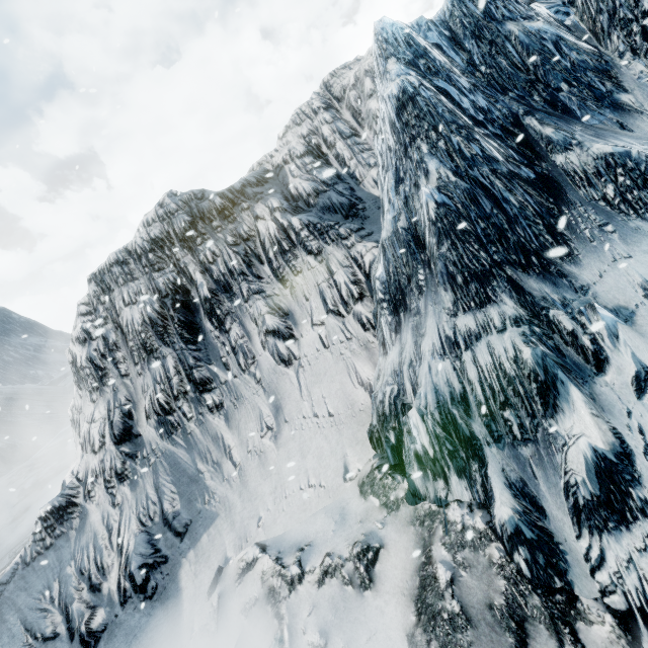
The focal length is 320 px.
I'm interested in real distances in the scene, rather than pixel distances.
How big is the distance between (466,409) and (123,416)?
6034 mm

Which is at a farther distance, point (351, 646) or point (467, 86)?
point (467, 86)

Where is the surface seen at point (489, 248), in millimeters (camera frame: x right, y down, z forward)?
(1925, -877, 3768)

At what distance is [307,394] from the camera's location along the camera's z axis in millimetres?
5648

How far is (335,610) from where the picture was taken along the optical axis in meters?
3.14

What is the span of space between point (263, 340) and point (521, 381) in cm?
448

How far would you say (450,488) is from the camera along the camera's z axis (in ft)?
10.0

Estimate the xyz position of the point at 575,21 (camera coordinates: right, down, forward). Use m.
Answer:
(3.95, -4.74, 5.09)

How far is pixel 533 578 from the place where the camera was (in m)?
2.37

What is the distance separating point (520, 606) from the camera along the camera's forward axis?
91.3 inches

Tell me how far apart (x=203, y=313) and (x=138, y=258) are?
204cm

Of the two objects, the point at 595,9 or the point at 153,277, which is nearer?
the point at 595,9

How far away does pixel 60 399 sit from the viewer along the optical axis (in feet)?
91.1

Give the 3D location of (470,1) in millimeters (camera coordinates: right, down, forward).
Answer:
(2558, -5638, 5664)

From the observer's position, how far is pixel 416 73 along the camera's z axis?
205 inches

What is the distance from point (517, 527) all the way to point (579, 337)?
177 centimetres

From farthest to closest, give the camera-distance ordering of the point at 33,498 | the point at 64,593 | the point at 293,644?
the point at 33,498
the point at 64,593
the point at 293,644

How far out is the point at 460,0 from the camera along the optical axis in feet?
18.8

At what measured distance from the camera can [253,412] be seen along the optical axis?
5.82m

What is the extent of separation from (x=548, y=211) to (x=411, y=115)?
2.44 m

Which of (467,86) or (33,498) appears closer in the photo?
(467,86)

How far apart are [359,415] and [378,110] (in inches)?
290

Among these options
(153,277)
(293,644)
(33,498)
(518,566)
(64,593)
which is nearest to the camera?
(518,566)
